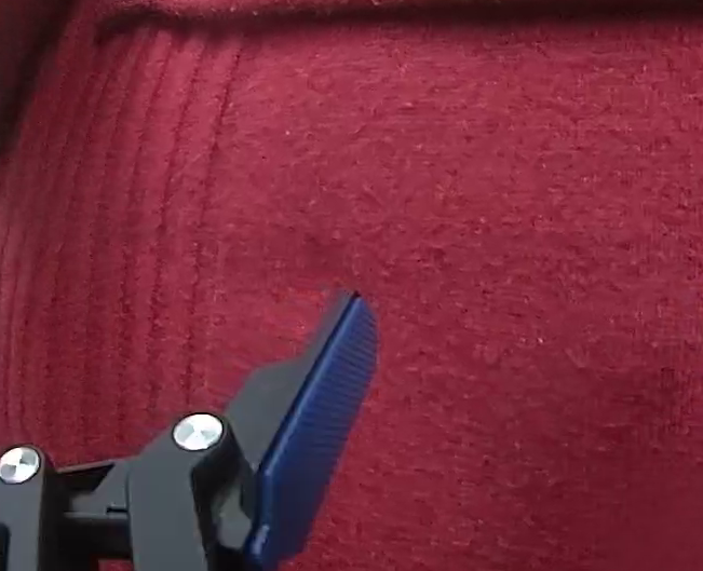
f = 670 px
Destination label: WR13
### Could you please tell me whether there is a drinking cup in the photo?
No, there is no drinking cup in the photo.

### Estimate the true distance between the sweater @ (536, 122) and the surface at (89, 349). Report lengths in centimeters.
19.7

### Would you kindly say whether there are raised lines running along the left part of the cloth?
Yes, there are.

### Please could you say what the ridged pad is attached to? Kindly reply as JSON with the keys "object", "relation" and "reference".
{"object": "ridged pad", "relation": "on", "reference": "dark grey gripper finger"}

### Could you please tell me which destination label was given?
The destination label given is WR13.

